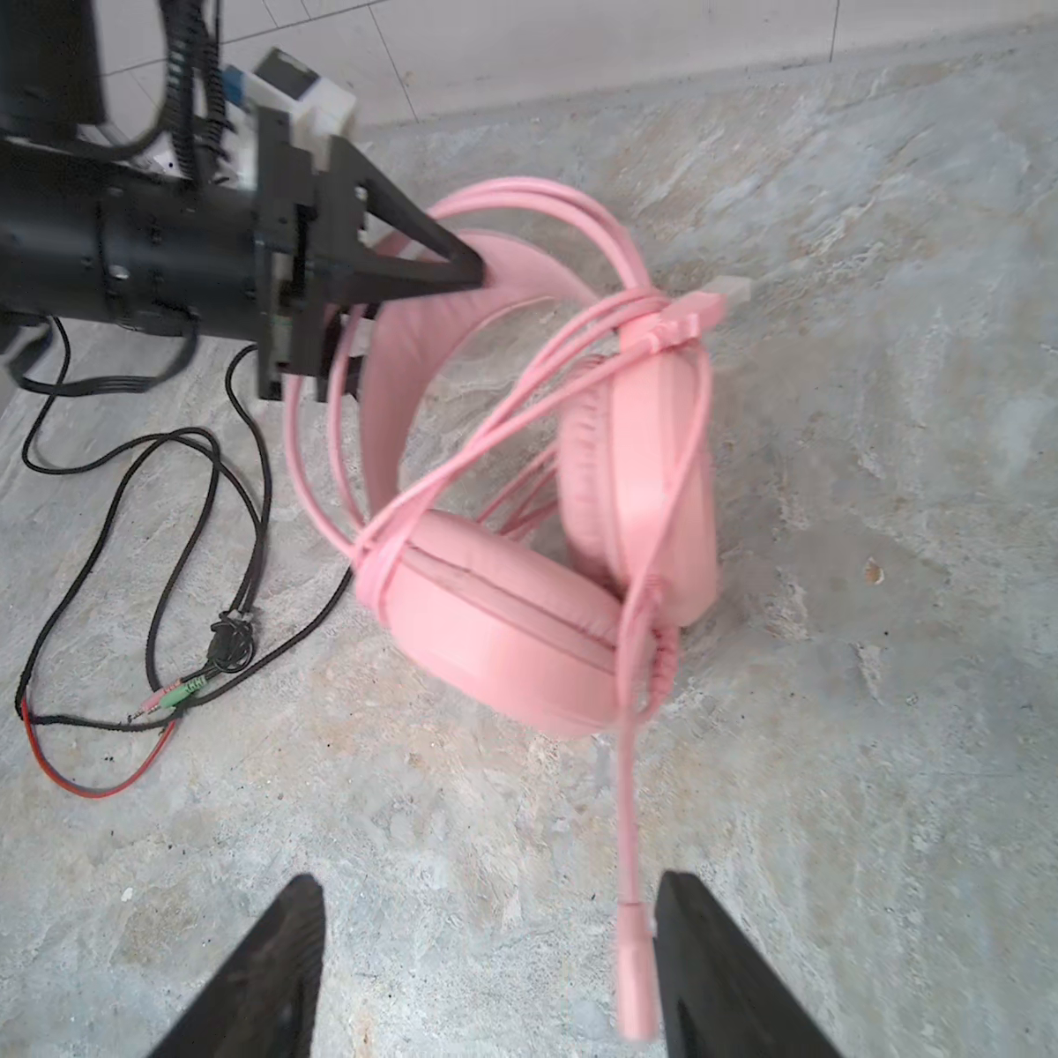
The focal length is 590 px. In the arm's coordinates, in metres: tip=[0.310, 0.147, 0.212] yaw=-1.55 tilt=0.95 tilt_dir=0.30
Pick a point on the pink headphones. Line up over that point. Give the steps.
Pink headphones: at (545, 637)
Going straight down, the gripper lands at: (645, 878)
Gap right in the image ≈ -0.007 m
Gap up in the image ≈ 0.065 m
Image right, in the arm's axes = (cos(yaw), sin(yaw)) = (cos(-1.55), sin(-1.55)) = (0.021, -1.000)
Image up, in the arm's axes = (-sin(yaw), cos(yaw)) = (1.000, 0.021)
Move = gap right · image right + gap up · image up = -0.007 · (0.021, -1.000) + 0.065 · (1.000, 0.021) = (0.065, 0.008) m
Target = tip + move = (0.310, 0.147) + (0.065, 0.008) = (0.375, 0.155) m
Distance to move = √(0.065² + 0.008²) = 0.065 m
Already lined up (within 0.02 m)? 0.065 ≥ 0.02, so no
